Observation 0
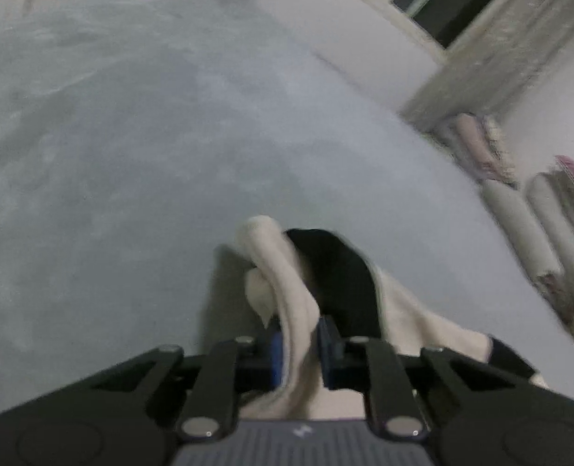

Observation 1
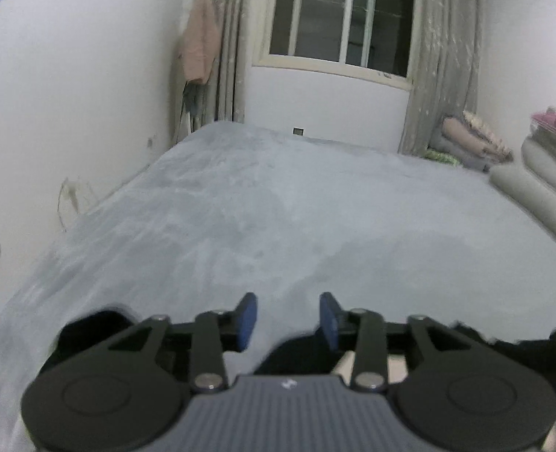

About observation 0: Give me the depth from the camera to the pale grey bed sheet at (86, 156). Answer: about 197 mm
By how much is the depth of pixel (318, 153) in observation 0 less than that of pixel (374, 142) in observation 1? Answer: 1841 mm
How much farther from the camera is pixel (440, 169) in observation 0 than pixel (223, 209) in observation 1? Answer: 577 mm
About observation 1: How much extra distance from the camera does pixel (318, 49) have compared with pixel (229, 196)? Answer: about 1511 mm
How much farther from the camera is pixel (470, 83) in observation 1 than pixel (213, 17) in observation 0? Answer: 1166 mm
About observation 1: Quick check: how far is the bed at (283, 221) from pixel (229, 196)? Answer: about 141 mm
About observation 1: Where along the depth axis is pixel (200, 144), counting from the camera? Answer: about 919 mm
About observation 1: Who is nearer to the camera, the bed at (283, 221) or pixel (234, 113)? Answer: the bed at (283, 221)
